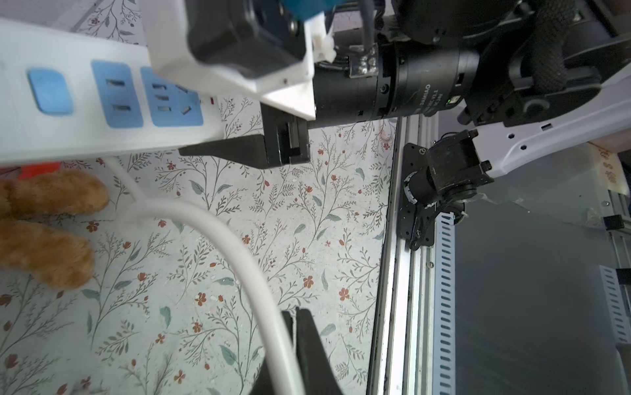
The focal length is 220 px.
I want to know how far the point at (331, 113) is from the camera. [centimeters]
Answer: 14.8 cm
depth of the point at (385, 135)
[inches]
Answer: 19.3 in
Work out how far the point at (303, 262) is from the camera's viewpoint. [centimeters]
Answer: 37.6 cm
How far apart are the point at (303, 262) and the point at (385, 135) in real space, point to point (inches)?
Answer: 12.5 in
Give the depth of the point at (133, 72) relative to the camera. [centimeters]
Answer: 11.6 cm
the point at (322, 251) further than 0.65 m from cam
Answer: No
